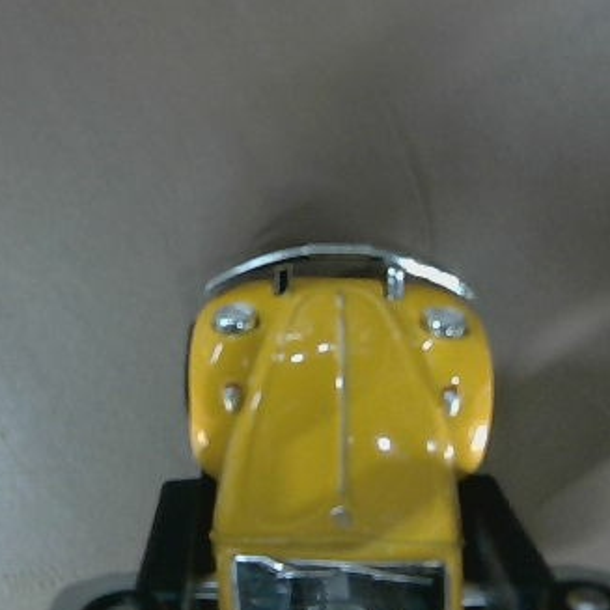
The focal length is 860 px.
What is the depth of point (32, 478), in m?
0.165
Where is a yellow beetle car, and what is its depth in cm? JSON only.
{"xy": [340, 360], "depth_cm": 14.0}
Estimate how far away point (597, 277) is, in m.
0.150
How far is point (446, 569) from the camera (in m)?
0.125
